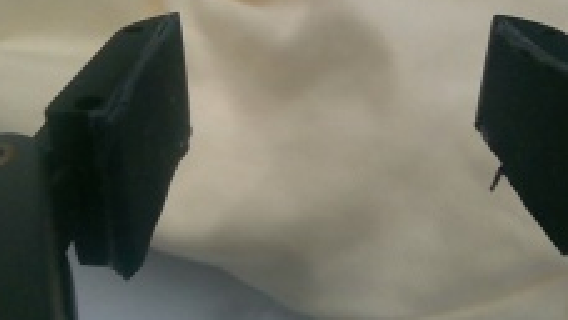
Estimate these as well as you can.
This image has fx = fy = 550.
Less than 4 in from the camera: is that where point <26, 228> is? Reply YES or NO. YES.
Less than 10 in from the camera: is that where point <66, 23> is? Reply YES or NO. YES.
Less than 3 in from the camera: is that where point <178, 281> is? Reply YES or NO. NO.
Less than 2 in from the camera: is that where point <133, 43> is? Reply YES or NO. NO.
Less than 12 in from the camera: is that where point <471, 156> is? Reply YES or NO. YES.
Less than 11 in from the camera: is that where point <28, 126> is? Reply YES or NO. YES.
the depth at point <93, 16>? Approximately 7.8 in.
